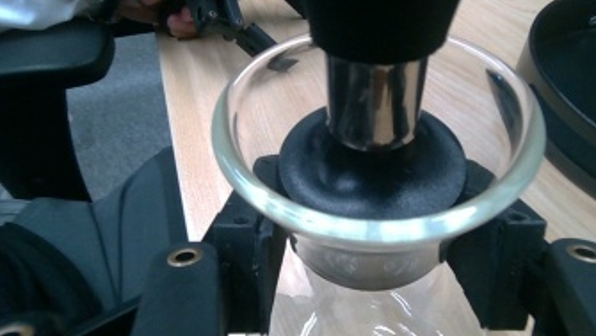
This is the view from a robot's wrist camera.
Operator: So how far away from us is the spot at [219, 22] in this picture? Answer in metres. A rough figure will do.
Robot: Looks like 0.29 m.
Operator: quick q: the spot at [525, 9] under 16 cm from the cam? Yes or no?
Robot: No
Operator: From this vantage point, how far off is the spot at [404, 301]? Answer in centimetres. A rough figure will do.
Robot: The depth is 18 cm.
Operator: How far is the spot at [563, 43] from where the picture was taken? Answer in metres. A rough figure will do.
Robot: Close to 0.31 m.
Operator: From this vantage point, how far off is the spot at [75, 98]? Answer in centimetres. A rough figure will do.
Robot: The depth is 142 cm.
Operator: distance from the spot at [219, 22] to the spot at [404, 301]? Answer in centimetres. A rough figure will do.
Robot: Around 23 cm, point to point.
